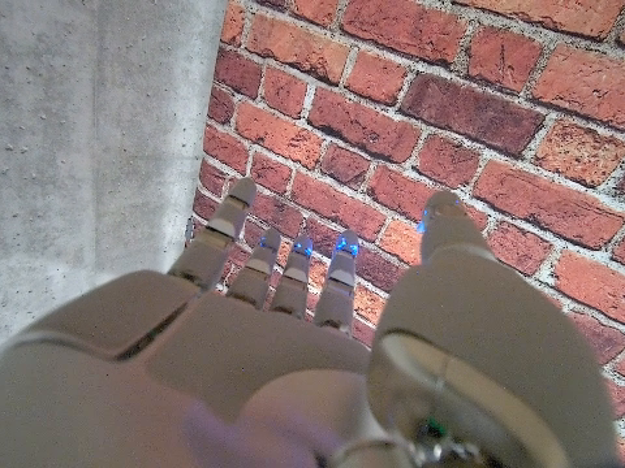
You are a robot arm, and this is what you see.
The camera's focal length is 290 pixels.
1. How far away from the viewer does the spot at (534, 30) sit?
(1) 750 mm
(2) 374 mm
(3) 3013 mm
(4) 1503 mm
2
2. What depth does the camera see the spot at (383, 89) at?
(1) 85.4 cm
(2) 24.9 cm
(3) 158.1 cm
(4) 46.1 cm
4
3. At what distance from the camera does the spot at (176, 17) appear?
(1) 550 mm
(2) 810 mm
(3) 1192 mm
1
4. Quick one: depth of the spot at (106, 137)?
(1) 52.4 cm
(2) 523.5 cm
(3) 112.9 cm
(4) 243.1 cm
1
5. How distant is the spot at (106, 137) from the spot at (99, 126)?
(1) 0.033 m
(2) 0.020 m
2
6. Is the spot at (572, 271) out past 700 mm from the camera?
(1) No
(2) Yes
1
